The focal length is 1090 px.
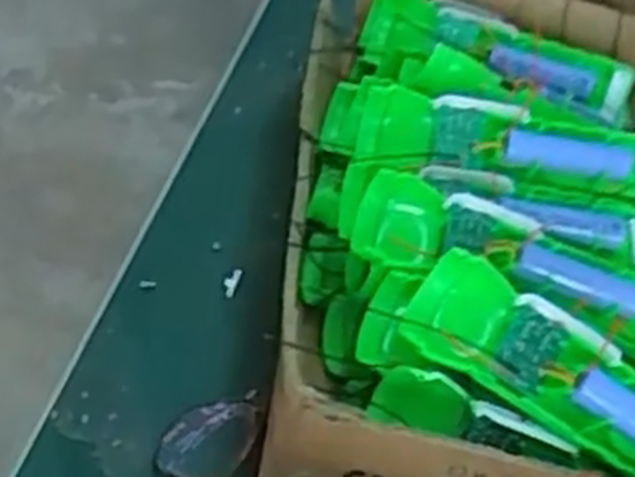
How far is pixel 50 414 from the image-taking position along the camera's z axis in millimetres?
542

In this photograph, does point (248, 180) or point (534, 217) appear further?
point (248, 180)

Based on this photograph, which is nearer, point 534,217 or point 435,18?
point 534,217

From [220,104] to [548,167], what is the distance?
247 millimetres

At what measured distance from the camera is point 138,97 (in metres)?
1.897

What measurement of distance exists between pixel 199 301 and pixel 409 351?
164 mm

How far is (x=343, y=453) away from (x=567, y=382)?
0.332 feet

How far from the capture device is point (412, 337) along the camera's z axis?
49.3 cm

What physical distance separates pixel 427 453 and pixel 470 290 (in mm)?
81

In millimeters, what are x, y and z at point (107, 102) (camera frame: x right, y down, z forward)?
(-375, -244, 1924)

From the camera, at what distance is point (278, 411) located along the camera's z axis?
488 mm

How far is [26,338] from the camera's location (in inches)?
57.45

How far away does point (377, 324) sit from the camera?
541 mm

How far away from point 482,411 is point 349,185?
150 mm

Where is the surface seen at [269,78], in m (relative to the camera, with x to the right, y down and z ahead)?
(-0.035, -0.109, 0.758)

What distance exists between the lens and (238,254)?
64.2 centimetres

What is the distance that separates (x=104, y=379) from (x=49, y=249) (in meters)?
1.123

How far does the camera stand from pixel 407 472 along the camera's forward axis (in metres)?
0.492

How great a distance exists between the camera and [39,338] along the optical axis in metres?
1.460

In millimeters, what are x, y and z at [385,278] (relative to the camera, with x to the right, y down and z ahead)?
(30, 20, 536)
